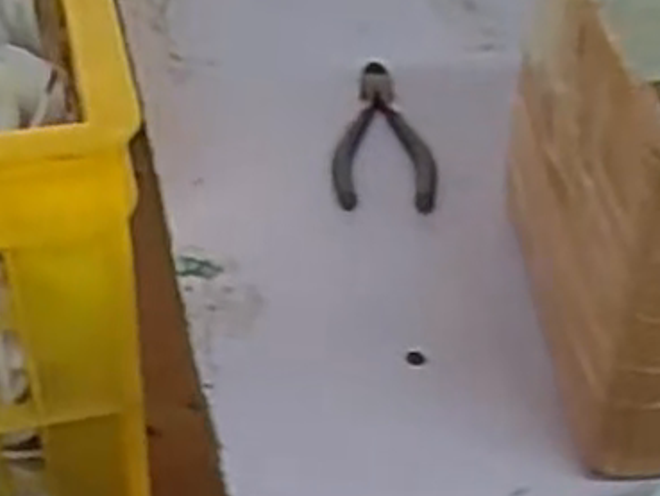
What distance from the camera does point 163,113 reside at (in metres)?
0.68

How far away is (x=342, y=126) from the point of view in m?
0.65

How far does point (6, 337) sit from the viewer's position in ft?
2.01

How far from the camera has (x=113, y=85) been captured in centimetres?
55.7

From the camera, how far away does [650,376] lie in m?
0.42

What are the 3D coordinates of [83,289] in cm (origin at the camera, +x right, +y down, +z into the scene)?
(-11.7, 2.0, 57.6)

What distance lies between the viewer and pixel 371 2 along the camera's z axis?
2.537 feet

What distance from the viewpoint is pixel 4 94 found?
2.130 ft

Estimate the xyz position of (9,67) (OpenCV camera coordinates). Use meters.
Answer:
(-0.172, -0.096, 0.661)

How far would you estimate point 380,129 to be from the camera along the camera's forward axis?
0.65 meters

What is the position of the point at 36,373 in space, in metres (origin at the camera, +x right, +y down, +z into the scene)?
(-0.149, 0.064, 0.618)

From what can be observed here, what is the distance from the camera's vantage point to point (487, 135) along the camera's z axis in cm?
63.8
